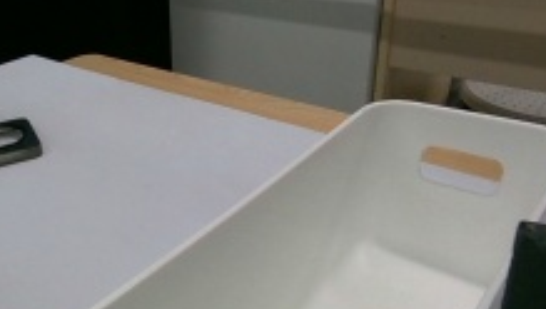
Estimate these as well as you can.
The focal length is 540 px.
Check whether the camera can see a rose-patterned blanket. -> nope
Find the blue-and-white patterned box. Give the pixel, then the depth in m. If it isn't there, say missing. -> missing
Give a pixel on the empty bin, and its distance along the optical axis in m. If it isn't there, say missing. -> [255, 205], 0.223 m
